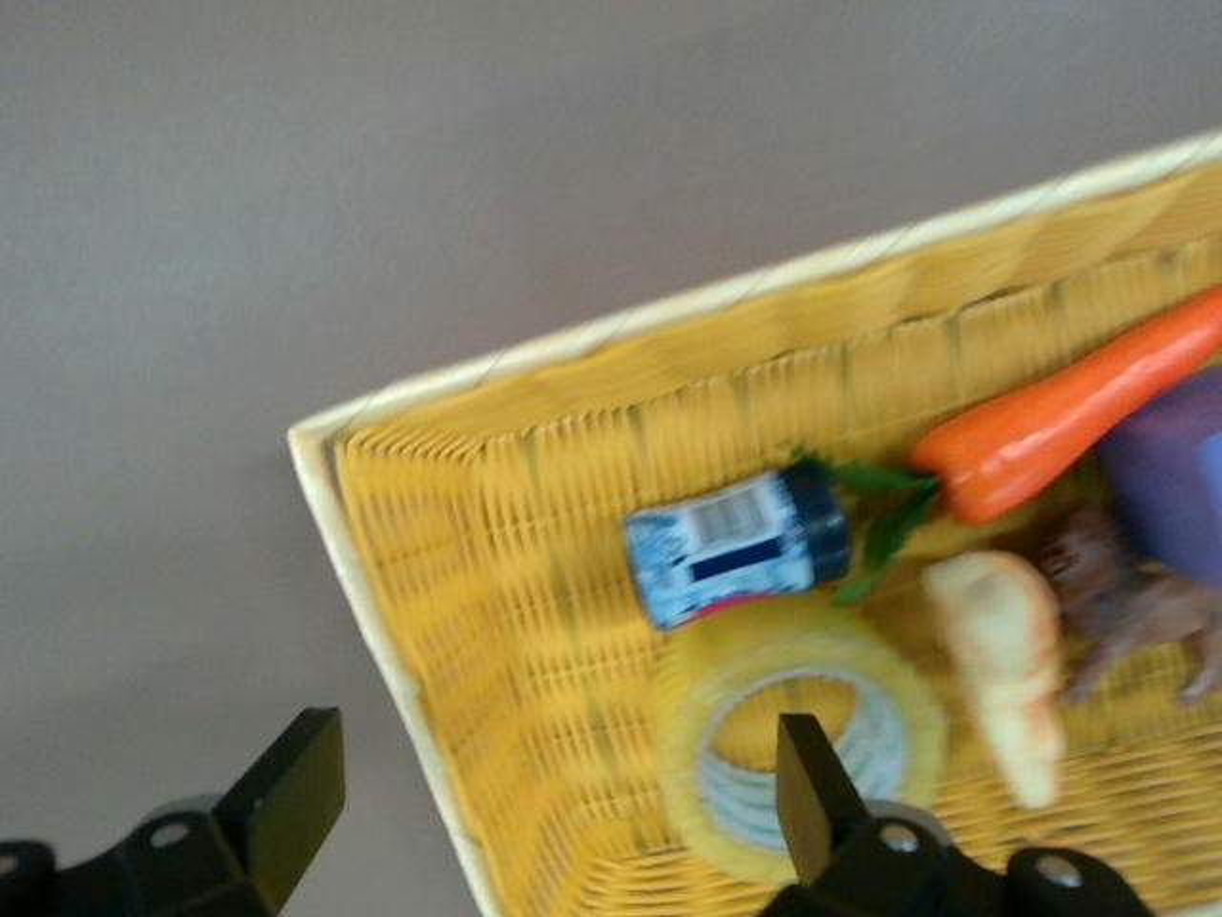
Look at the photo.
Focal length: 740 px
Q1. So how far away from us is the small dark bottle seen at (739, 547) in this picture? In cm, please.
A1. 26.5 cm.

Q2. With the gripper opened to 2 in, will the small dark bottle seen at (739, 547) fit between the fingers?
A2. Yes.

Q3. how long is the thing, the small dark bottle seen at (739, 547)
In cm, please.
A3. 7.9 cm.

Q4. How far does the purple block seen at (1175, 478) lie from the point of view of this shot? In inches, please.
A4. 10.3 in.

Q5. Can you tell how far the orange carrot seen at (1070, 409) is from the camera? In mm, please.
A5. 267 mm.

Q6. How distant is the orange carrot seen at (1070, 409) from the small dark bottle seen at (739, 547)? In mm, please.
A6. 131 mm.

